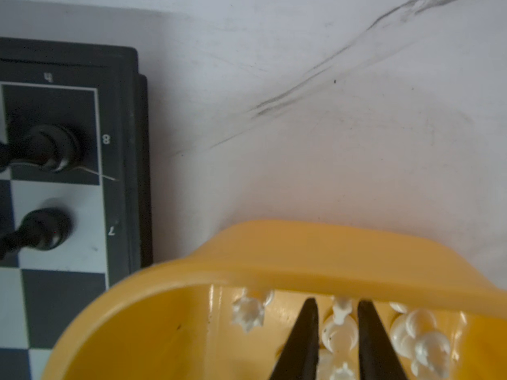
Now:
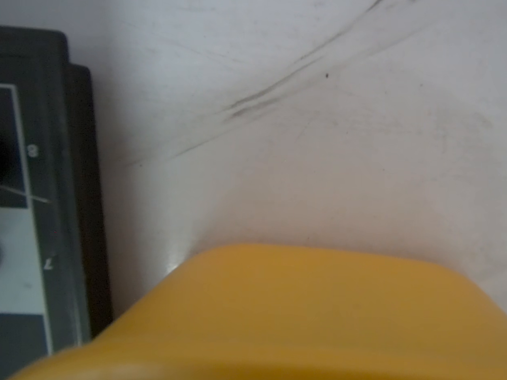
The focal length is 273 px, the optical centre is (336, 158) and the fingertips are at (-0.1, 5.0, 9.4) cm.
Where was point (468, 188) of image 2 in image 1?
[454, 175]
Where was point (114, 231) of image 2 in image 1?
[158, 210]
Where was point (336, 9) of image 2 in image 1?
[342, 28]
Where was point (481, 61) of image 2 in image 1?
[462, 69]
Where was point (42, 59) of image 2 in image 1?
[118, 68]
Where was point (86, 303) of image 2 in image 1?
[139, 263]
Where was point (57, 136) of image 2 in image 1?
[126, 128]
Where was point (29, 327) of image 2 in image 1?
[93, 283]
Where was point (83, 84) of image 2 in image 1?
[143, 89]
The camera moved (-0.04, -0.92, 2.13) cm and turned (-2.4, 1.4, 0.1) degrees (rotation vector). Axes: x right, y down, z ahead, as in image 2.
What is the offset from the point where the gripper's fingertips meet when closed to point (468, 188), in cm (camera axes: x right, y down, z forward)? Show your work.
Match in image 1: (454, 175)
Lens distortion: small
Without the rotation = (454, 175) rotated by (2.4, -1.4, -0.1) degrees = (446, 163)
Shift in y = 163 - 188 = -25 px
Pixels from centre = 163 - 158 = 5 px
Depth = (focal length × move down - pixels from centre × move ahead) / shift = (273 × (-0.92) - 5 × 2.13) / (-25) = (-251.16 - 10.65) / (-25) = -261.81 / (-25) = 10.5 cm
Right of the camera = (x - centre x) × depth / focal length = (468 - 336) × 10.5 / 273 = 5.1 cm
Down from the camera = (y - centre y) × depth / focal length = (188 - 158) × 10.5 / 273 = 1.2 cm
From the fingertips = (right, down, depth) - fingertips = (5.1, 1.2, 10.5) - (-0.1, 5.0, 9.4) = (5.2, -3.8, 1.1) cm
Would the fingertips close on that exact spot? no
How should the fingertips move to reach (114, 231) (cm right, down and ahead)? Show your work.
Match in image 1: (158, 210)
Lens distortion: small
Without the rotation = (158, 210) rotated by (2.4, -1.4, -0.1) degrees = (150, 199)
Shift in x = 150 - 114 = 36 px
Pixels from centre = 150 - 336 = -186 px
Depth = (focal length × move right - pixels from centre × move ahead) / shift = (273 × (-0.04) - (-186) × 2.13) / 36 = (-10.92 - (-396.18)) / 36 = 385.26 / 36 = 10.7 cm
Right of the camera ≈ -8.7 cm
Down from the camera ≈ 2.7 cm
From the fingertips = (right, down, depth) - fingertips = (-8.7, 2.7, 10.7) - (-0.1, 5.0, 9.4) = (-8.6, -2.3, 1.3) cm
Would the fingertips close on that exact spot? no
